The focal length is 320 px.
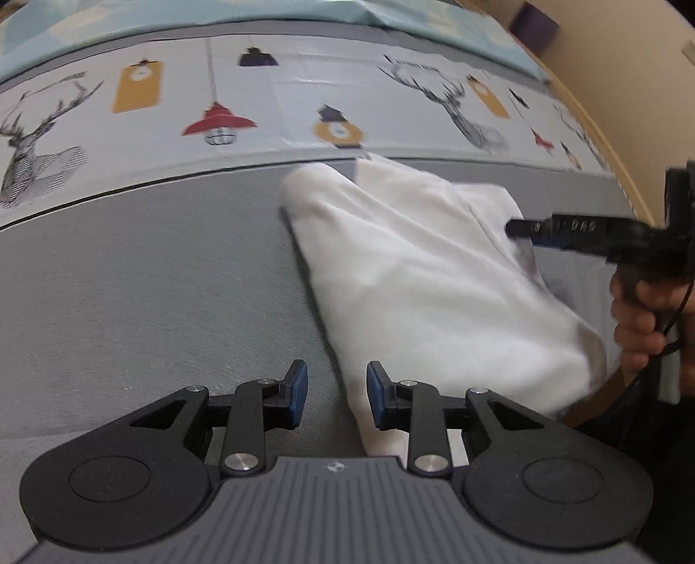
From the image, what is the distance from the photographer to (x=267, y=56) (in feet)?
1.249

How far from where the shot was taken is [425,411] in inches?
3.32

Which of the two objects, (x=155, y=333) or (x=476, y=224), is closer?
(x=155, y=333)

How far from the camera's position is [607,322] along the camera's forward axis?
0.388 metres

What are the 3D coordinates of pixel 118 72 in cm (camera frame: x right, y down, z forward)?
(-31.0, -30.7, 29.4)

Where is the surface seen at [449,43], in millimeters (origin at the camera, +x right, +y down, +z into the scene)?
(277, -627, 609)

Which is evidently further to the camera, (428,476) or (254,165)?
(254,165)

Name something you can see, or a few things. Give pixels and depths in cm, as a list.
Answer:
- white garment [425,277]: 21.9 cm
- grey bed cover [152,282]: 22.7 cm

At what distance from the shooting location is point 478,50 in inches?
25.53

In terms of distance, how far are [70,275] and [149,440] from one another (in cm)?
23.6

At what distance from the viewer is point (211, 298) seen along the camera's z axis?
238 mm

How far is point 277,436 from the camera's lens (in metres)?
0.214

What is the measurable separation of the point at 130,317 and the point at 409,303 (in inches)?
8.12

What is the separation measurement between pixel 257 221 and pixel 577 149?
845 mm

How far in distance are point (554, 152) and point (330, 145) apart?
53.7 cm

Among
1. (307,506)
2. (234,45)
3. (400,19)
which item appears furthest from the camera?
(400,19)

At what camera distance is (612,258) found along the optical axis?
19.8 cm

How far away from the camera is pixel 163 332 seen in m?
0.217
